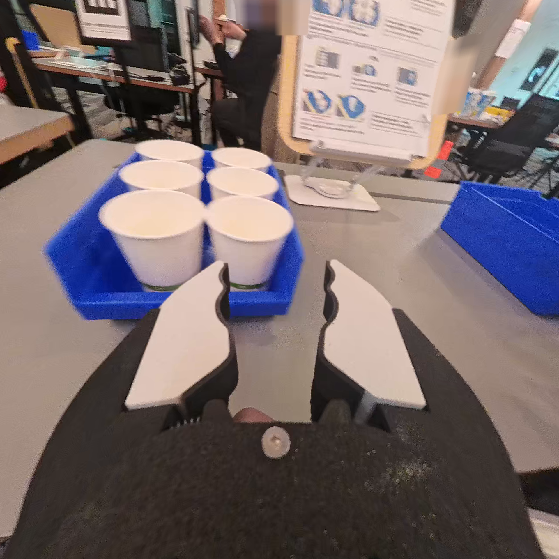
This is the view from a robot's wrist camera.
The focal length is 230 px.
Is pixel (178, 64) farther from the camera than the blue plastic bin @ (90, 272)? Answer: yes
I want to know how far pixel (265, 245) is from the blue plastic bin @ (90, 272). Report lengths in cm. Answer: 17.5 centimetres
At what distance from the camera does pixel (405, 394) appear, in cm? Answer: 6.2 centimetres
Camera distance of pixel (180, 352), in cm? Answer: 7.3 centimetres
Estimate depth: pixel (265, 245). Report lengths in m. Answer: 0.229 metres
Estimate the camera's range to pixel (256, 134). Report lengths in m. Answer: 1.685 metres
